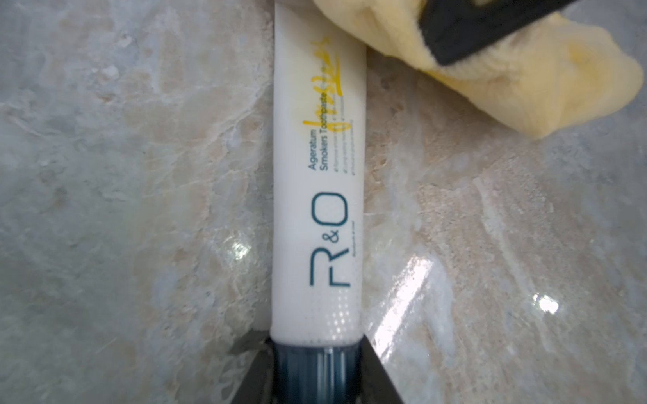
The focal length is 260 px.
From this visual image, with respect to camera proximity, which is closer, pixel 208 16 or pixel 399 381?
pixel 399 381

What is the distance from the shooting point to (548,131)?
0.337 feet

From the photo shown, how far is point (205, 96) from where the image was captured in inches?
4.61

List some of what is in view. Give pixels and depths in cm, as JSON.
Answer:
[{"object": "worktop", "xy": [69, 160], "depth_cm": 10.2}, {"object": "yellow cloth", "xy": [516, 78], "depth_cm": 8.2}, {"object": "toothpaste tube", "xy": [317, 160], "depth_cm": 9.7}]

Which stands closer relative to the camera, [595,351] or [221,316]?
[221,316]

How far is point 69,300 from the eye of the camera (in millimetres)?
92

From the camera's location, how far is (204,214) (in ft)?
0.348

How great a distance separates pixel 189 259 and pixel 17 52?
11.3 cm

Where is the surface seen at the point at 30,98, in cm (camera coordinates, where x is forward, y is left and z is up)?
(10.4, 12.1, 4.0)

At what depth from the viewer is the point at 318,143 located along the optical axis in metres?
0.100

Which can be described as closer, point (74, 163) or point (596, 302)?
point (74, 163)

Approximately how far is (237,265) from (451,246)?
0.095 metres

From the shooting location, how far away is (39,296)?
0.091 meters

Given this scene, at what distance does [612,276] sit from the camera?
13.4cm

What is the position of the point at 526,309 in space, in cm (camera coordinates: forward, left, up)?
(12.2, -9.2, -4.5)

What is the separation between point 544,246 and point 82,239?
0.661 ft

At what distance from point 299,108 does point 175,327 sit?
9.0 cm

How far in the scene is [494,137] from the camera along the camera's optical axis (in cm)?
14.0
